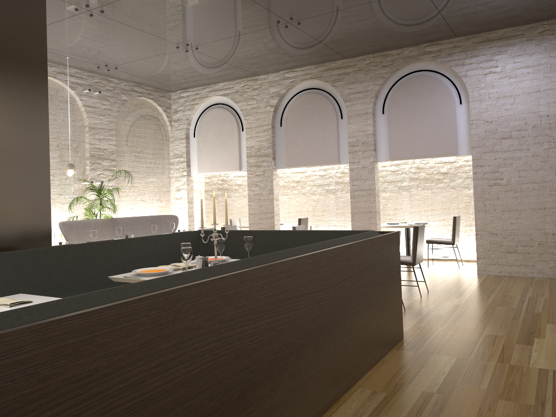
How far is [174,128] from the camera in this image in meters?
10.9

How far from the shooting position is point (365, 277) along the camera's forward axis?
3625 mm

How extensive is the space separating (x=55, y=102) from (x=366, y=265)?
6.86 meters

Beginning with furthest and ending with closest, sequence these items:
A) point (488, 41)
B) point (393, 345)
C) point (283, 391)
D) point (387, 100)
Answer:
point (387, 100)
point (488, 41)
point (393, 345)
point (283, 391)

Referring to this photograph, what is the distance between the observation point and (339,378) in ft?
10.3

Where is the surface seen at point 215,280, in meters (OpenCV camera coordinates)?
(-0.27, 0.39, 2.06)

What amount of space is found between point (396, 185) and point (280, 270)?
7766 mm

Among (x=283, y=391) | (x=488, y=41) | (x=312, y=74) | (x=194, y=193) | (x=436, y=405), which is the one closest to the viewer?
(x=283, y=391)

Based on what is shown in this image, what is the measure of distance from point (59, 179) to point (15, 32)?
185 inches

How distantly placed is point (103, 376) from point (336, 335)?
187 centimetres

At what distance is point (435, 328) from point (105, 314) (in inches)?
153

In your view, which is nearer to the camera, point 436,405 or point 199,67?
point 436,405

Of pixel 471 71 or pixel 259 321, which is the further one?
pixel 471 71

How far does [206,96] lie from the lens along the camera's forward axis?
10534mm

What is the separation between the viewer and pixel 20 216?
4.06 metres

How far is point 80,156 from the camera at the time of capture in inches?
344

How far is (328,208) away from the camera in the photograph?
35.0 ft

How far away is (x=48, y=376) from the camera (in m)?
1.38

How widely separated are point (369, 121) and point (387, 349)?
211 inches

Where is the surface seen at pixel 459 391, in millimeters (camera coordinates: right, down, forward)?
(1202, 1343, 3185)

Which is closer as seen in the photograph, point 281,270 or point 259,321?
point 259,321

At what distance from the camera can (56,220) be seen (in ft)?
27.2

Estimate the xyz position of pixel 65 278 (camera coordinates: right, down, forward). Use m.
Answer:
(-1.71, 0.73, 3.88)
